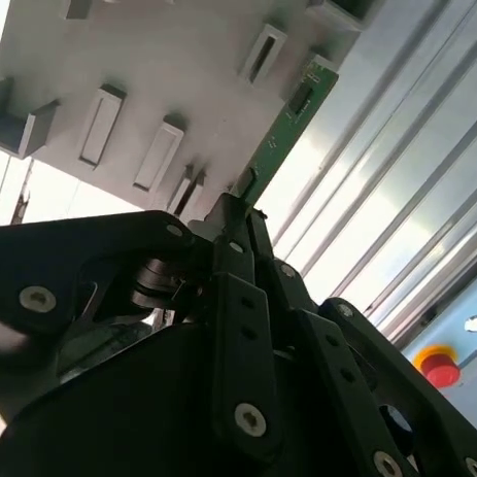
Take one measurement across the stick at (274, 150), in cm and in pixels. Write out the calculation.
Physical span ≈ 5.9 cm
Edge pixels: (245, 200), (326, 67)
Span in pixels = √((326 − 245)² + (200 − 67)²) = 156 px
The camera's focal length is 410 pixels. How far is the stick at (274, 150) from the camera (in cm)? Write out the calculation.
Depth = focal length × physical span / span in pixels = 410 × 5.9 / 156 = 15.5 cm
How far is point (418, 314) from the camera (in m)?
0.38
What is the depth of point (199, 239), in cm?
12.7
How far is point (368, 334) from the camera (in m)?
0.12
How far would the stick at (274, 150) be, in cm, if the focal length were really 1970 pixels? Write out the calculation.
Depth = focal length × physical span / span in pixels = 1970 × 5.9 / 156 = 74.5 cm
